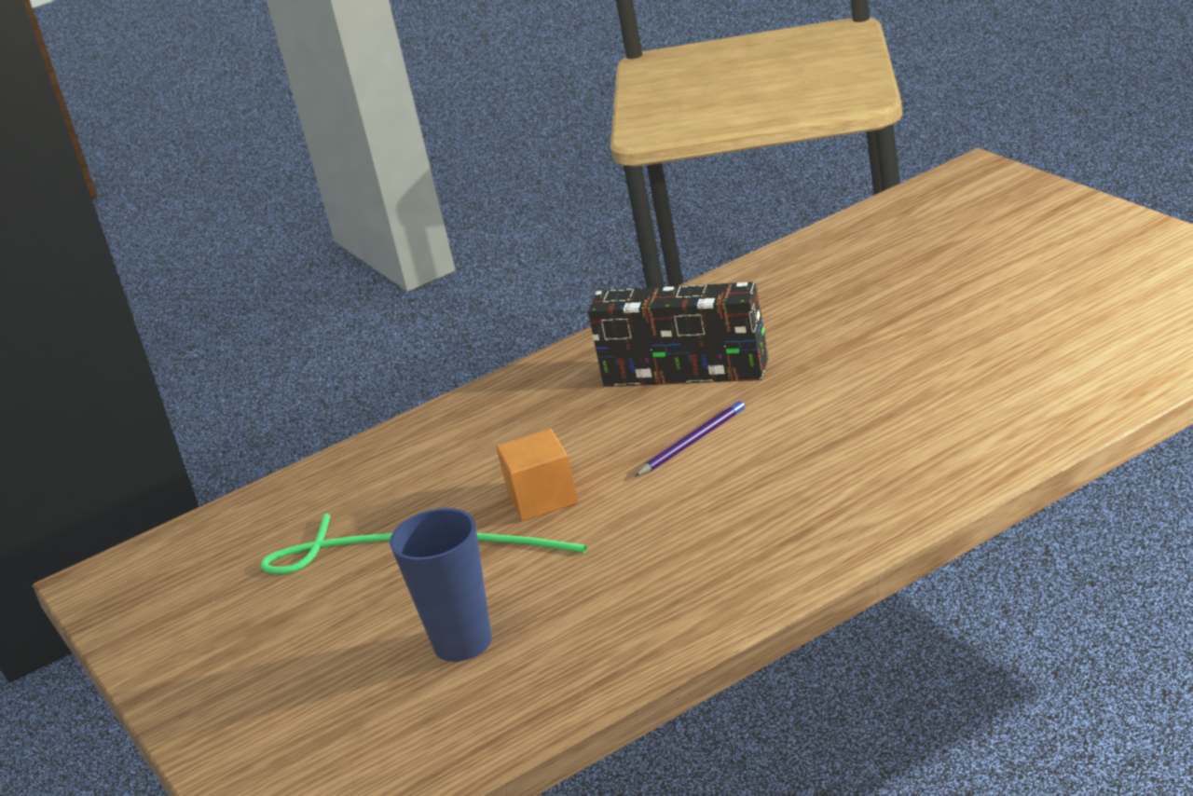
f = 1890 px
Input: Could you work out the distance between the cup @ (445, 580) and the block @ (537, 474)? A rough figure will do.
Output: 0.2 metres
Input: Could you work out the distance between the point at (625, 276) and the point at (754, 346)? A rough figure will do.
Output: 1.7 metres
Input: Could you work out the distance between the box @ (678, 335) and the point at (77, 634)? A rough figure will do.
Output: 0.6 metres
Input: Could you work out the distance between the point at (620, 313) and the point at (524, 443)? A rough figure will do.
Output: 0.2 metres
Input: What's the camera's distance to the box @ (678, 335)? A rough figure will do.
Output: 1.8 metres
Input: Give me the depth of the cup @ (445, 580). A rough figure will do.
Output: 1.5 metres
